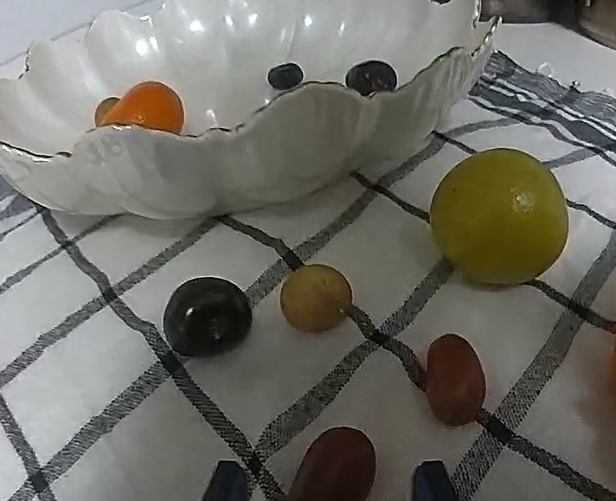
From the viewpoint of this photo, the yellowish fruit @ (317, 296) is 170 millimetres away.
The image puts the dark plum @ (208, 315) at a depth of 165 millimetres.
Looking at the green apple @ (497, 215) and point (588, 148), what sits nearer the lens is the green apple @ (497, 215).
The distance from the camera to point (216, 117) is 313 millimetres.
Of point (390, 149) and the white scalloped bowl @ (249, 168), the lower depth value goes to the white scalloped bowl @ (249, 168).
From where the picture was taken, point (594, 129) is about 281 millimetres away.
